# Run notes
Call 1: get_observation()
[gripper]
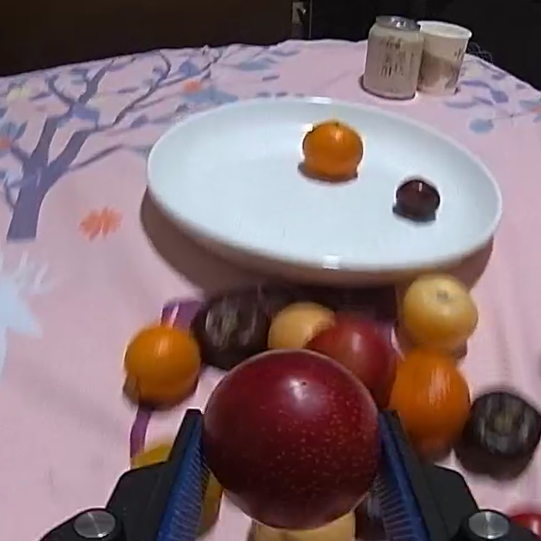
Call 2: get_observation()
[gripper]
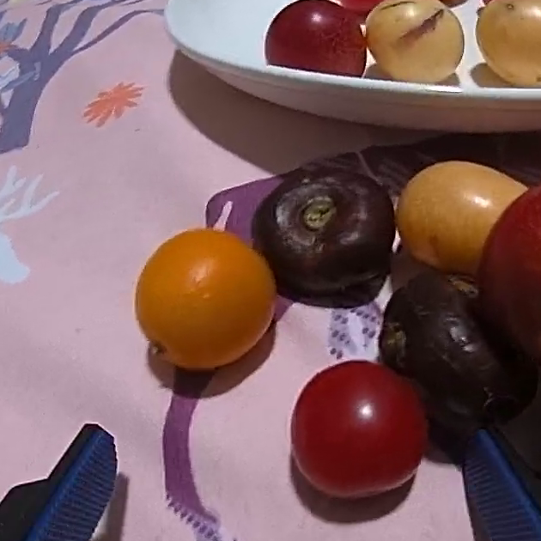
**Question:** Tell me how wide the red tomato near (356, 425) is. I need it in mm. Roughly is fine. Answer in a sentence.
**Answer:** I'd say 29 mm.

